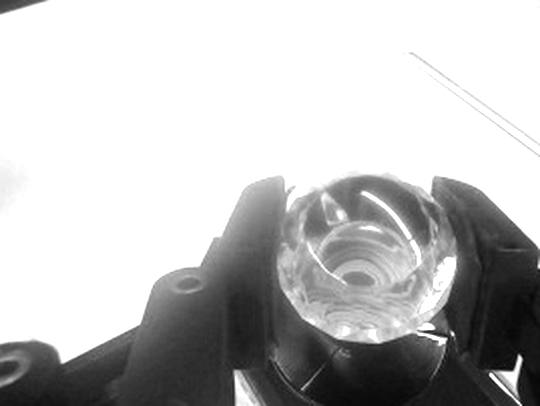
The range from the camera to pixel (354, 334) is 78 millimetres.
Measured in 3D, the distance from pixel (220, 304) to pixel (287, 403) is 121 millimetres.
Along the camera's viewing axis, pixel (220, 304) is 68 millimetres out.
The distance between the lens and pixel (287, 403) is 170 millimetres.
